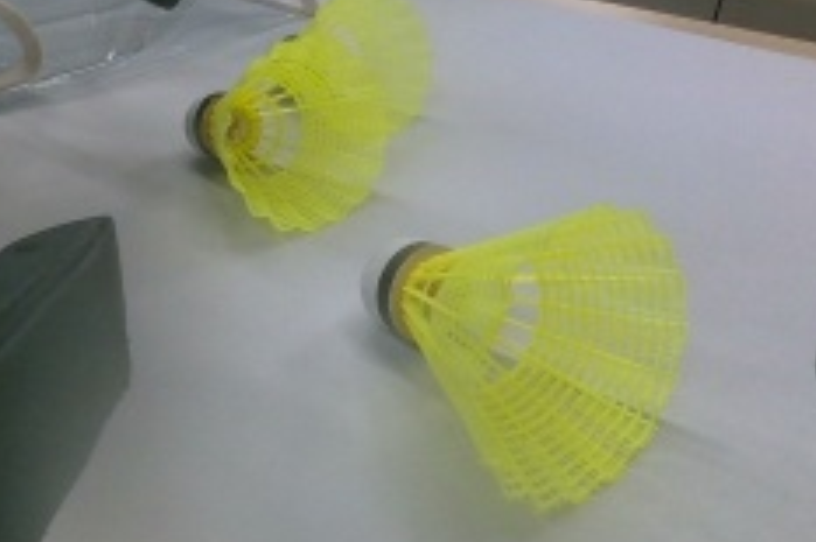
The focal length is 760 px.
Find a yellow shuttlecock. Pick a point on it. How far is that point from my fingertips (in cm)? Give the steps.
Where the fingertips would meet: at (464, 253), depth ≈ 11.2 cm
Yellow shuttlecock: at (537, 312), depth ≈ 19.9 cm
Ahead = object depth - fingertip depth = 19.9 - 11.2 = 8.7 cm
Right of the fingertips ≈ 2.6 cm
Down from the fingertips ≈ 2.2 cm
Straight-line distance = √(ahead² + right² + down²) = √(8.7² + 2.6² + 2.2²) = 9.3 cm
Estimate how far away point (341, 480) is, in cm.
17.0
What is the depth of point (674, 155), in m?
0.308
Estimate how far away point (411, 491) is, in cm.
16.7
